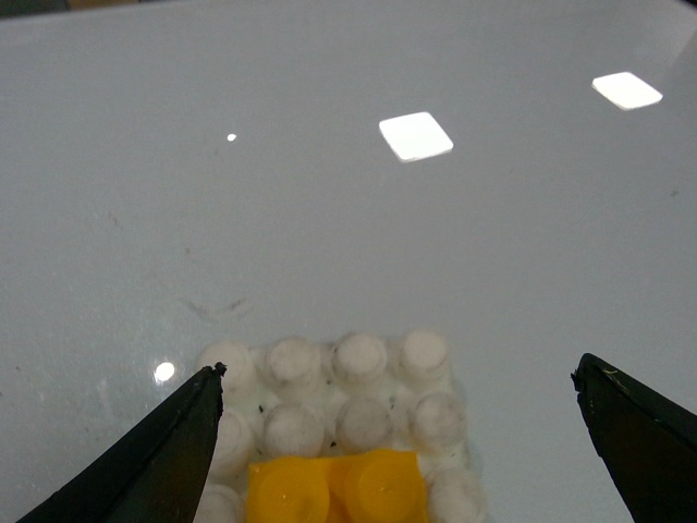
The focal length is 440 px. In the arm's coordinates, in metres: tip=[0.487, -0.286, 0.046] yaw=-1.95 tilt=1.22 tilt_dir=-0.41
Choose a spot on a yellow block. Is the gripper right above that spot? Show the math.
Yellow block: at (374, 487)
Spot straight below the gripper: (357, 447)
Error right in the image ≈ 0.005 m
Error up in the image ≈ -0.014 m
Image right, in the arm's axes = (cos(yaw), sin(yaw)) = (cos(-1.95), sin(-1.95)) = (-0.370, -0.929)
Image up, in the arm's axes = (-sin(yaw), cos(yaw)) = (0.929, -0.370)
Move = error right × image right + error up × image up = 0.005 × (-0.370, -0.929) + (-0.014) × (0.929, -0.370) = (-0.015, 0.001) m
Target = tip + move = (0.487, -0.286) + (-0.015, 0.001) = (0.472, -0.285) m
Length of the move = √((-0.015)² + 0.001²) = 0.015 m
Lined up (within 0.02 m)? 0.015 < 0.02, so yes
